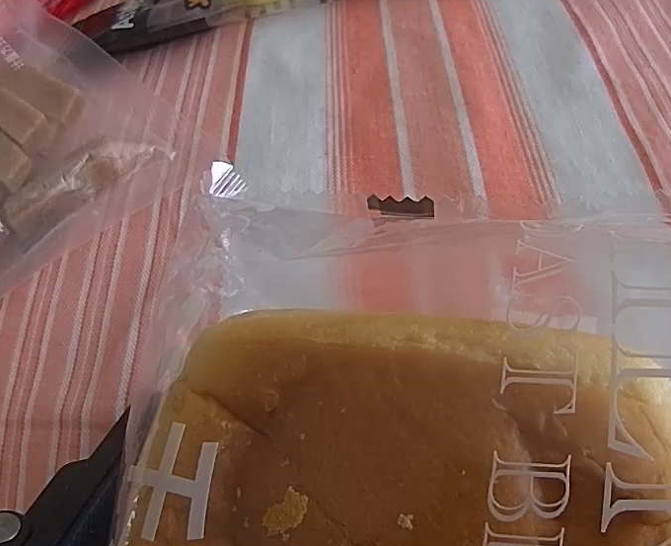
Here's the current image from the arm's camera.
camera-to-spot at (x=657, y=42) distance (cm) = 17.0
the spot at (x=66, y=1) distance to camera (cm) = 21.5
depth offset the spot at (x=297, y=147) relative to the spot at (x=602, y=530) (cm) = 9.6
measured depth of the spot at (x=511, y=498) (cm) = 7.0
the spot at (x=136, y=190) camera range (cm) = 16.1
camera depth of the spot at (x=517, y=88) (cm) = 16.5
the spot at (x=66, y=1) ↔ the spot at (x=136, y=190) distance (cm) = 11.7
the spot at (x=657, y=42) distance from the spot at (x=297, y=147) (cm) = 12.3
